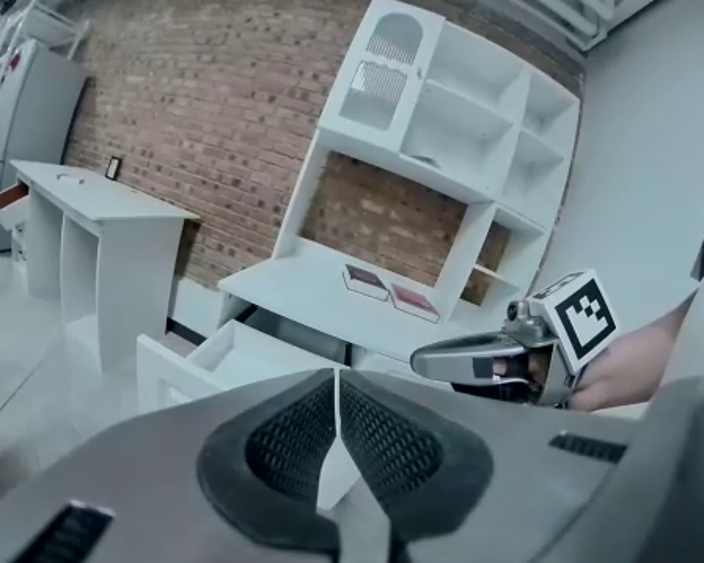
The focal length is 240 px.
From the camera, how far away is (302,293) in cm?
66.1

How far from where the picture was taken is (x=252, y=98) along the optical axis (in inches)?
37.48

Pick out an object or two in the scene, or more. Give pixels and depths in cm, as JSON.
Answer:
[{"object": "open drawer", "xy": [228, 353], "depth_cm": 58.5}]

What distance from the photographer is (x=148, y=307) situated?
37.96 inches

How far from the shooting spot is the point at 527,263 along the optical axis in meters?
0.90

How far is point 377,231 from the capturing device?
1.13m

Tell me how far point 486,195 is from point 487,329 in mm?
571

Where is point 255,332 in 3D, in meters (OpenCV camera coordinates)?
(-0.259, 0.143, 0.613)

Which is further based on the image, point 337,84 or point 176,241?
point 176,241

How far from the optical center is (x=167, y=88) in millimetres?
898

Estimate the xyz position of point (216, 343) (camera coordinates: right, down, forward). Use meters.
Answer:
(-0.317, 0.154, 0.509)

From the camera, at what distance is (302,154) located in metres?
1.04

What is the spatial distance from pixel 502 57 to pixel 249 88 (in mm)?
1234

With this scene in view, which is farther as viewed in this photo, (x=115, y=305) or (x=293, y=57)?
(x=293, y=57)

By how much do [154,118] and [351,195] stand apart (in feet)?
4.28

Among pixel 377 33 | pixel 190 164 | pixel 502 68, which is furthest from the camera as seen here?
pixel 190 164

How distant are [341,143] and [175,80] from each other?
3.894ft

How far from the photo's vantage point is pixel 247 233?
3.735 ft
